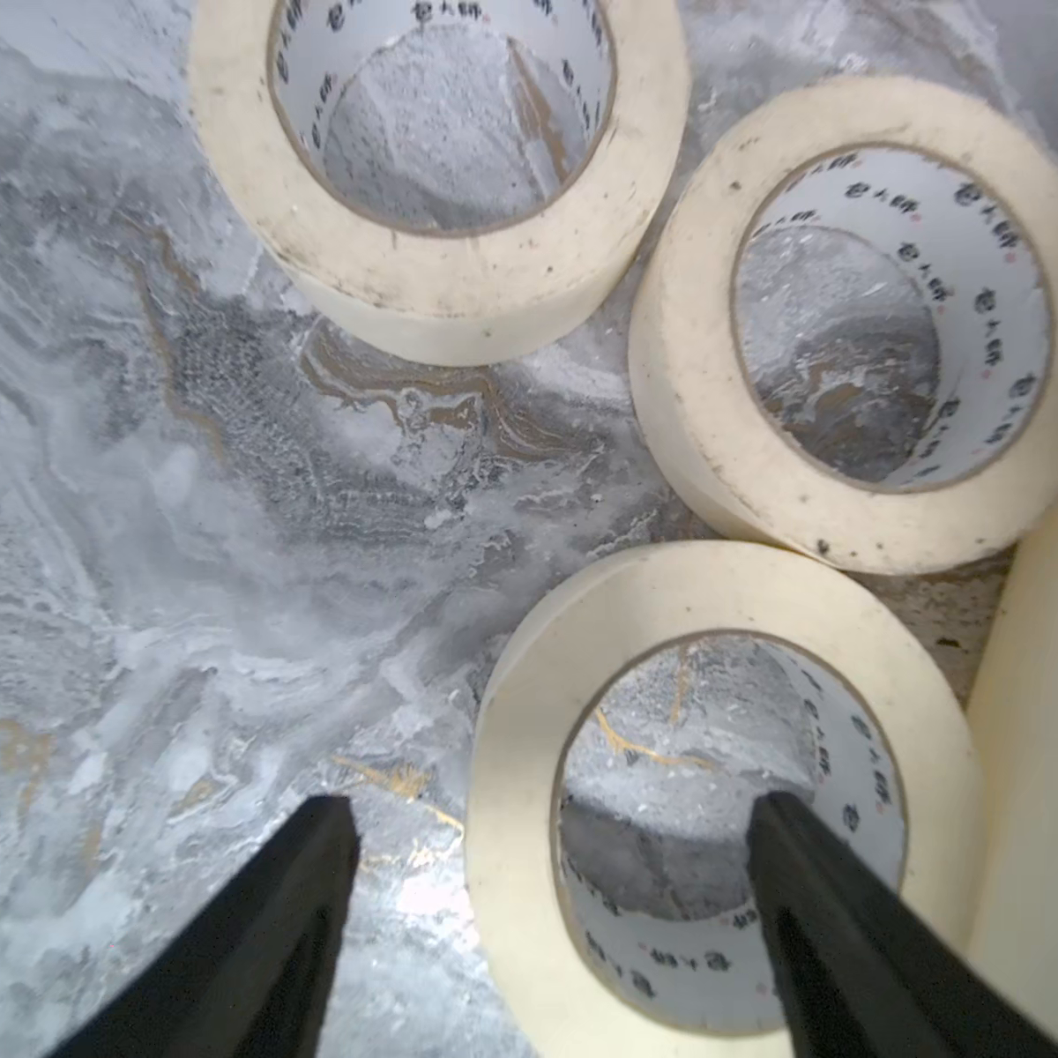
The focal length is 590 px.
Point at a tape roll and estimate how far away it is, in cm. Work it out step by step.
Location: (885, 160)
Endpoints: (813, 554), (945, 89)
Apparent size = √((945 - 813)² + (554 - 89)²) = 483 px
Physical size ≈ 11.3 cm
Distance = focal length × physical size / apparent size = 590 × 11.3 / 483 = 13.8 cm
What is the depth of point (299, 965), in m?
0.081
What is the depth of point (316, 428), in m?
0.164
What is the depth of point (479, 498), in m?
0.165
